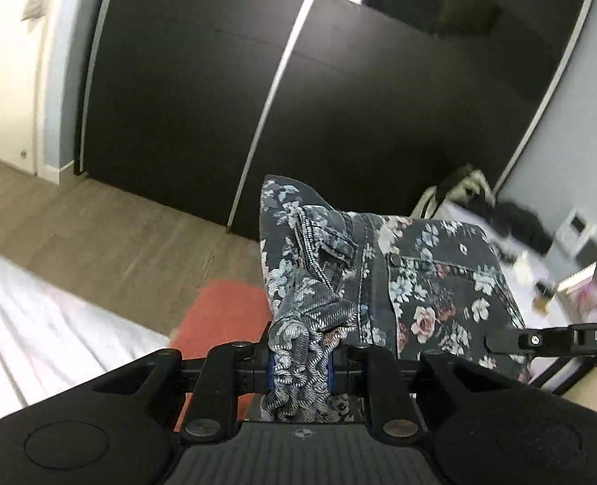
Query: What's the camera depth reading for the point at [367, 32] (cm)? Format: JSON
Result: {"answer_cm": 85.4}
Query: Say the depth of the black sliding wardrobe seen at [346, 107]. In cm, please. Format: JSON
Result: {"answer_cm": 98.8}
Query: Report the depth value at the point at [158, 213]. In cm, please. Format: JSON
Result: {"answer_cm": 129.0}
